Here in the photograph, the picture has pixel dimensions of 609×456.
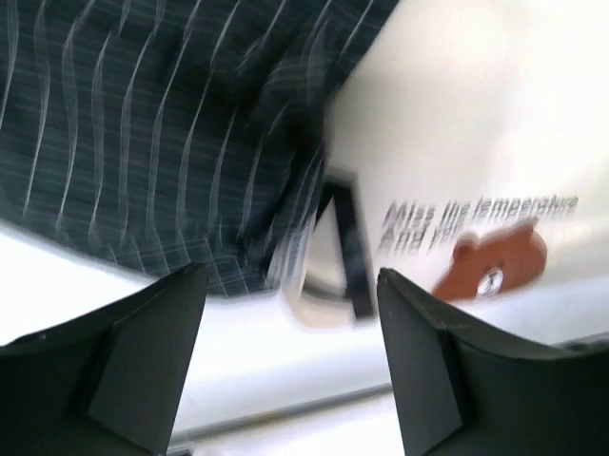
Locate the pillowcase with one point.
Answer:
(162,123)

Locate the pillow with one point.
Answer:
(476,123)

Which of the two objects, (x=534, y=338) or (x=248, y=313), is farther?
(x=534, y=338)

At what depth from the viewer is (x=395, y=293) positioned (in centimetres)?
11.7

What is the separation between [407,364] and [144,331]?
0.071 metres

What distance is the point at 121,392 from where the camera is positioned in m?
0.081

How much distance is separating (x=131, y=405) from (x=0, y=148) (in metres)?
0.182

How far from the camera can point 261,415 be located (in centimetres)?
41.3

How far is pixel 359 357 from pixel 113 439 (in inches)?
14.18

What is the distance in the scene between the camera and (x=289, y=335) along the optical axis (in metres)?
0.365

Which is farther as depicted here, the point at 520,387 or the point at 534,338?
the point at 534,338

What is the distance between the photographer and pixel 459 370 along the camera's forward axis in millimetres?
70

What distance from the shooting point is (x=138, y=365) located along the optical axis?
9.0cm

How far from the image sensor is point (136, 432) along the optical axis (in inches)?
3.51

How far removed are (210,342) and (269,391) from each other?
10.3cm

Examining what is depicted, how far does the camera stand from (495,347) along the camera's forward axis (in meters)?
0.069

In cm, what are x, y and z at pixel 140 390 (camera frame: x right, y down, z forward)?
(-4.0, 3.9, 9.1)

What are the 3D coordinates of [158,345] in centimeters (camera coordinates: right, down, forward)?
(-4.0, 3.1, 10.2)
